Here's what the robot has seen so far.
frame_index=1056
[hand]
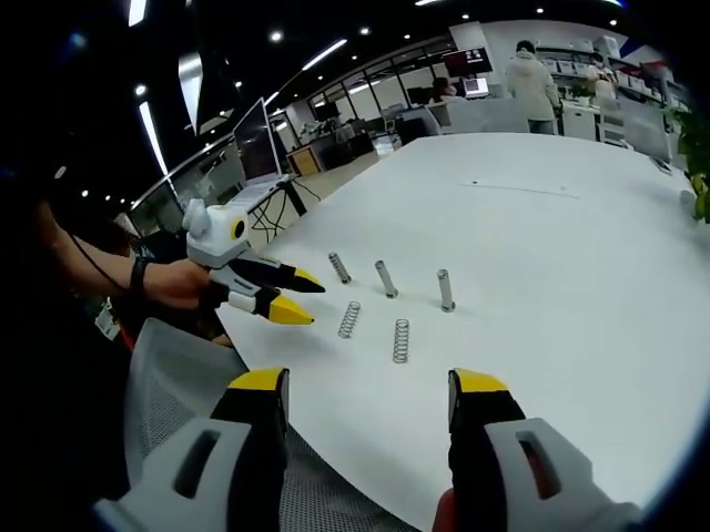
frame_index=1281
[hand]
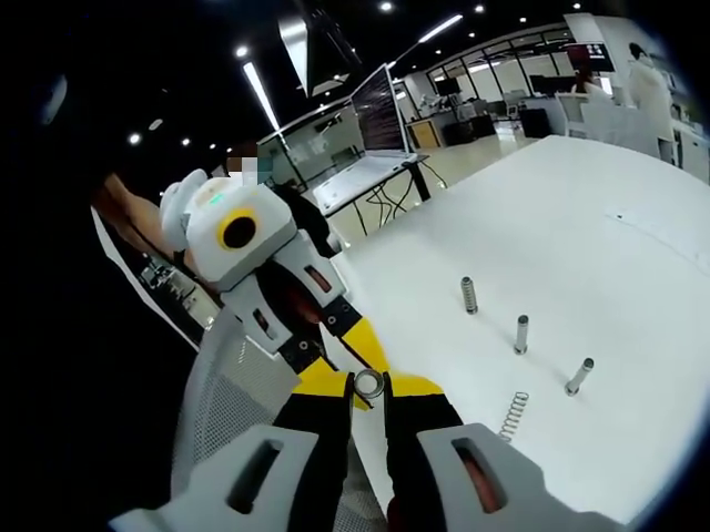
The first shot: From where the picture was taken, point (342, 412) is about 0.217 m away.
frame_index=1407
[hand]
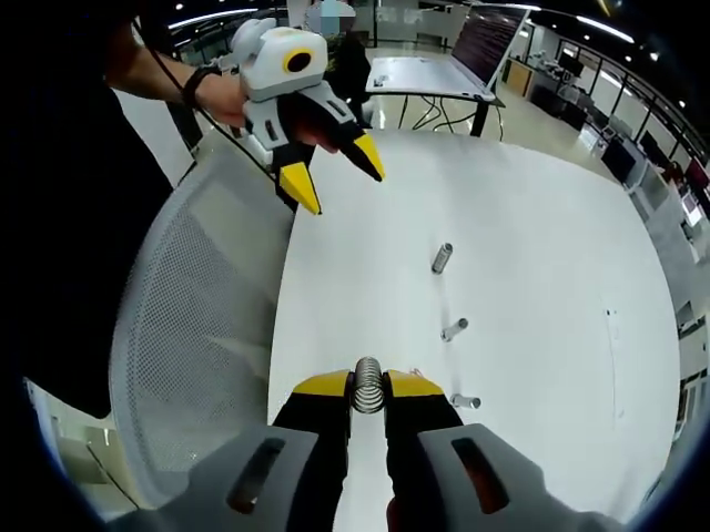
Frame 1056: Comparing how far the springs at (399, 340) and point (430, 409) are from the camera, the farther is the springs at (399, 340).
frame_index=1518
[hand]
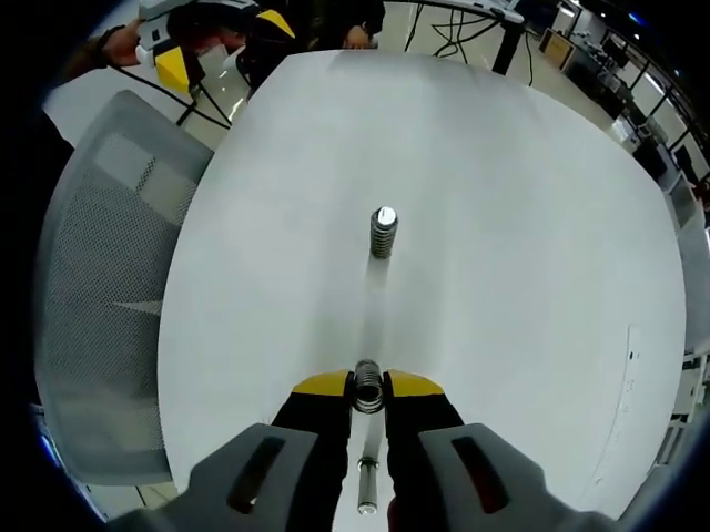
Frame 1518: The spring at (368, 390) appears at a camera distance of 0.102 m.
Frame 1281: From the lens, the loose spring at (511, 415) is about 0.165 m away.
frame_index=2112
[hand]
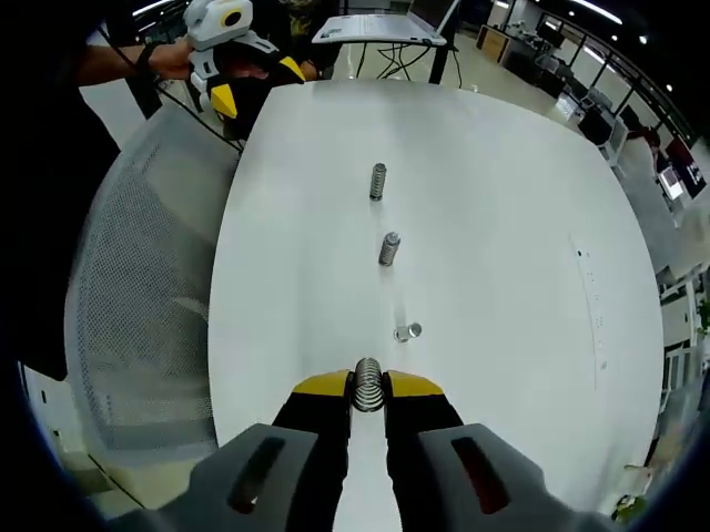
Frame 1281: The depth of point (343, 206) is 0.510 m.
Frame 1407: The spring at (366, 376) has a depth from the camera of 0.115 m.
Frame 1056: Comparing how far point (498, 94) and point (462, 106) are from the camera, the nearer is point (462, 106).
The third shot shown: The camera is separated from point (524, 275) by 0.304 m.
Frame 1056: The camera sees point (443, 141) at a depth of 0.902 m.
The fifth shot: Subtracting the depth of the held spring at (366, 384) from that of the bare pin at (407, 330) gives 0.084 m.
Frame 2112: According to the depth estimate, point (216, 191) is 0.298 m from the camera.
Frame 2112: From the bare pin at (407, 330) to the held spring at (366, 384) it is 0.091 m.
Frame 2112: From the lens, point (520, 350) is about 0.237 m away.
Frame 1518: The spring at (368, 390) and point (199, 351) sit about 0.163 m from each other.
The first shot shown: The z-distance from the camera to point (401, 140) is 4.284 m.
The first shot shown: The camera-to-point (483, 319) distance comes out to 0.240 m.
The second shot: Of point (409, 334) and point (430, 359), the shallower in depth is point (430, 359).
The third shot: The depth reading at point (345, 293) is 0.302 m.
